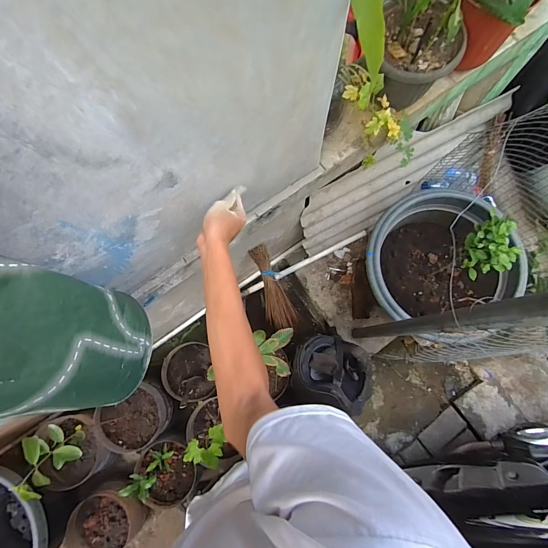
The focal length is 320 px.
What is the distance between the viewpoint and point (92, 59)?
11.47 inches

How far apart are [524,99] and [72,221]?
1474 millimetres

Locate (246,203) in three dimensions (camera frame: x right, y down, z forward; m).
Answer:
(-0.061, -0.154, 0.720)

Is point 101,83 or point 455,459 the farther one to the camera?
point 455,459

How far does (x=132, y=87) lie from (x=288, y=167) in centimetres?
40.5

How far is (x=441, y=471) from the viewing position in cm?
106.2

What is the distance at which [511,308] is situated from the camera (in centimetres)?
42.7

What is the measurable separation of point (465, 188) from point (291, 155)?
3.310ft

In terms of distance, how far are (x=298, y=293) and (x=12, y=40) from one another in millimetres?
1331

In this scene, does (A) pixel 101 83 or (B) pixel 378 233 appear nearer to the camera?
(A) pixel 101 83

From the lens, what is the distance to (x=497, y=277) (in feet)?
3.74

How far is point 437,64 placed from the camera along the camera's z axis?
710 millimetres

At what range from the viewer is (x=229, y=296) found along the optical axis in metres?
0.48

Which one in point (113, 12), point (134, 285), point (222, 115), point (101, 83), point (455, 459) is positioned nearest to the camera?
point (113, 12)

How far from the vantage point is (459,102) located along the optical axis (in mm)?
1165

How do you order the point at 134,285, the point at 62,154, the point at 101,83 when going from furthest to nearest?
the point at 134,285 > the point at 62,154 > the point at 101,83

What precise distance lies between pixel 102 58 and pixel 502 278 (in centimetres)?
126.7

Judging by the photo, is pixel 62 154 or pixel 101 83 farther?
pixel 62 154

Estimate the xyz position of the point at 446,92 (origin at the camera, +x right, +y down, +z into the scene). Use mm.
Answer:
(444, -467, 859)

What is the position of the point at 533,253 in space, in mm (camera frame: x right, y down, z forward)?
(1096, -82, 1376)

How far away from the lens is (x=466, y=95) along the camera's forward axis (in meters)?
1.15

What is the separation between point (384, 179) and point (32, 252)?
3.638 feet

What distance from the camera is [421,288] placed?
1.22 meters
